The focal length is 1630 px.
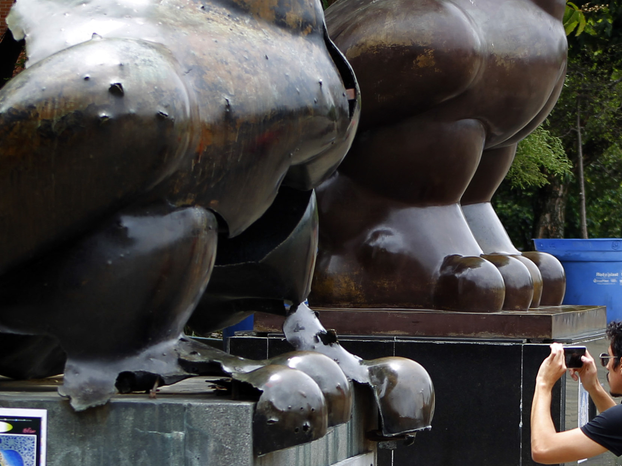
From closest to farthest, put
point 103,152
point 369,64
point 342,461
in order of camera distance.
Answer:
point 103,152 < point 342,461 < point 369,64

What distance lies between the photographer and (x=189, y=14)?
6120 mm

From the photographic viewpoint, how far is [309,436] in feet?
19.5

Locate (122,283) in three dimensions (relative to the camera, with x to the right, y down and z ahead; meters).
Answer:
(-0.67, 0.18, 5.84)

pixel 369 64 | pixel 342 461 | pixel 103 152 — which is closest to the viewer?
pixel 103 152

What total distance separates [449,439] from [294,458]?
3823 millimetres

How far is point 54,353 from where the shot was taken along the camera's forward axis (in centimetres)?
671

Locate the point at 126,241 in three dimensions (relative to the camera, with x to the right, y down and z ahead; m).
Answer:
(-0.65, 0.03, 5.80)

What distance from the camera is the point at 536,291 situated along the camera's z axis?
10444 mm

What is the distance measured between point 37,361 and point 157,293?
102 cm

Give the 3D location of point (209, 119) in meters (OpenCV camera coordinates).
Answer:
(-0.36, -0.40, 5.84)

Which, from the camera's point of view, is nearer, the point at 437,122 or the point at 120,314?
the point at 120,314

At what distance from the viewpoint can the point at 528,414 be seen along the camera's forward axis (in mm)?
9941

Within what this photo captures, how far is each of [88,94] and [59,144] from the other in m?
0.19

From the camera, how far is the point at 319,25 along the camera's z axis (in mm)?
6693

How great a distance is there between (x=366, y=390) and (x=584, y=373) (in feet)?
5.02

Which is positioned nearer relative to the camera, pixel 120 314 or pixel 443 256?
pixel 120 314

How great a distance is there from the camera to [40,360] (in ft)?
22.0

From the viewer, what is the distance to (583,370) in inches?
228

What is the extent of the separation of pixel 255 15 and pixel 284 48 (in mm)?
168

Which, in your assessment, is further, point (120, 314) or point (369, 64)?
point (369, 64)

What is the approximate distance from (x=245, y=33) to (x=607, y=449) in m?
2.10

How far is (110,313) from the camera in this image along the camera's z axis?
589 cm
